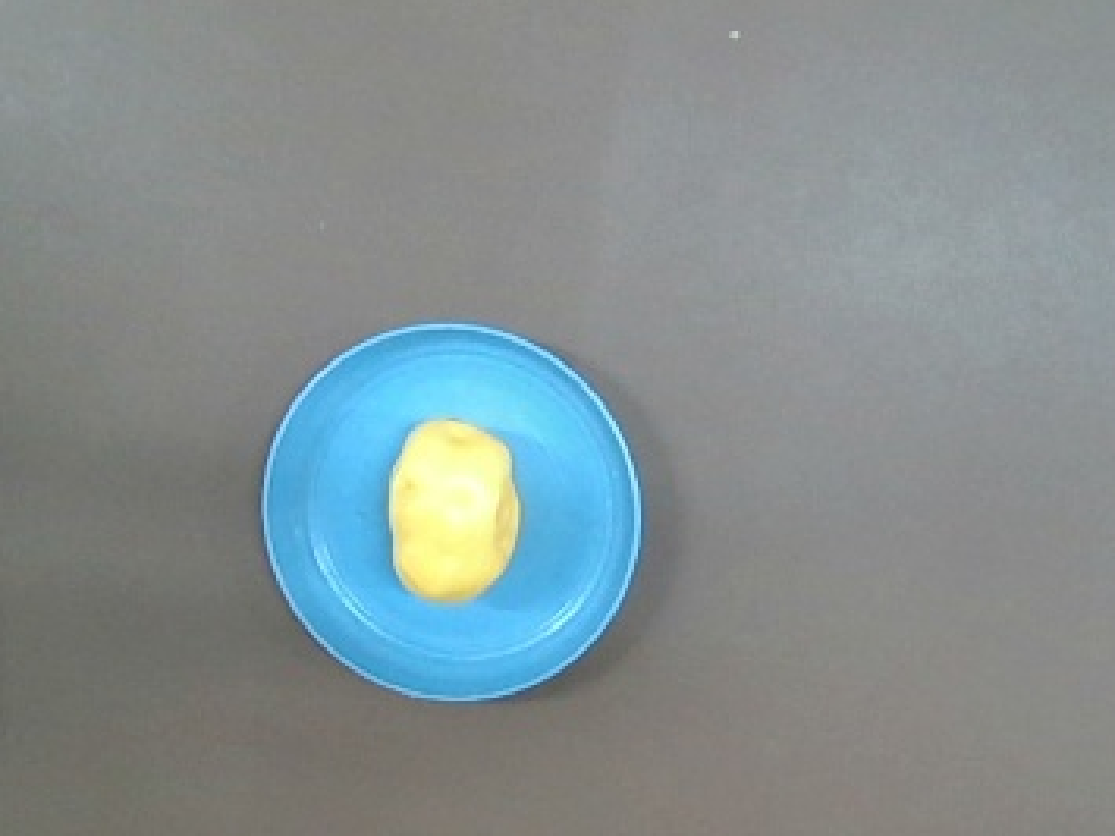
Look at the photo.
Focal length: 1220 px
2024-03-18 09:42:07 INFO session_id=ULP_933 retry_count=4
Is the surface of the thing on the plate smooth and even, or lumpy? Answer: It looks lumpy, with a few shallow dents and bumps.
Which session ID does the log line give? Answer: The session ID in the log line is ULP_933.
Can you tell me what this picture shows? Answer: A yellow, potato-like object sits on a round blue plate on a plain grey-brown surface.
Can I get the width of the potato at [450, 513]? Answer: 66 millimeters
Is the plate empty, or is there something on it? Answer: The plate has a single yellow, potato-like item on it.
